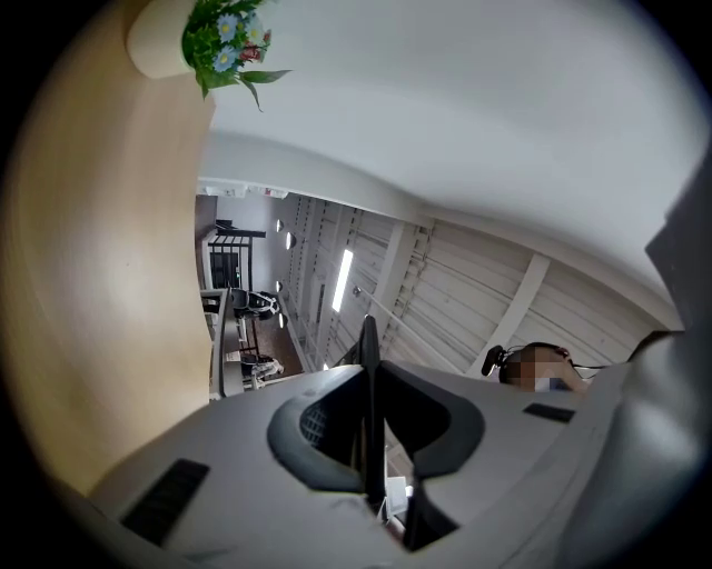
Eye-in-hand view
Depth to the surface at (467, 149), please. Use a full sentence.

The surface at (467, 149) appears at a camera distance of 41.1 cm.

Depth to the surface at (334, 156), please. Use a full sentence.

The surface at (334, 156) appears at a camera distance of 88.0 cm.

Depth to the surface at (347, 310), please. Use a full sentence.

The surface at (347, 310) appears at a camera distance of 381.0 cm.

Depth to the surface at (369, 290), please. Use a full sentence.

The surface at (369, 290) appears at a camera distance of 316.1 cm.

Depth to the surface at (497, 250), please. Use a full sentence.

The surface at (497, 250) appears at a camera distance of 147.6 cm.

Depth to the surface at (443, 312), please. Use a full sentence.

The surface at (443, 312) appears at a camera distance of 201.8 cm.

